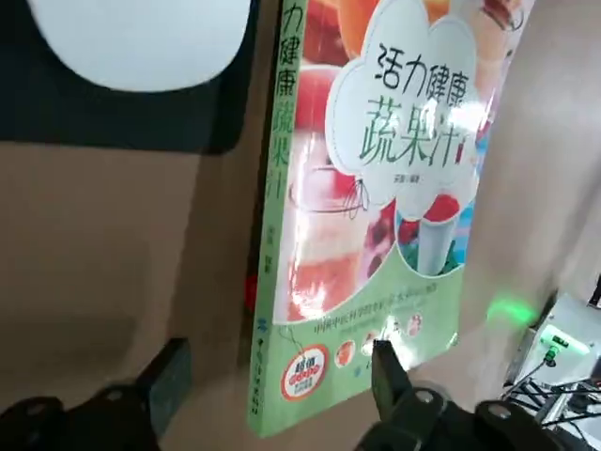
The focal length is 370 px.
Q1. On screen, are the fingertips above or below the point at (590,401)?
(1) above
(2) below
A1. 1

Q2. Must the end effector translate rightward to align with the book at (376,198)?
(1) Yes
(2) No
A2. 1

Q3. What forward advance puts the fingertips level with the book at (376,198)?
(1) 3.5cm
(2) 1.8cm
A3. 1

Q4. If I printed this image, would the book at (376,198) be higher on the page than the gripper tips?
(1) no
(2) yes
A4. 2

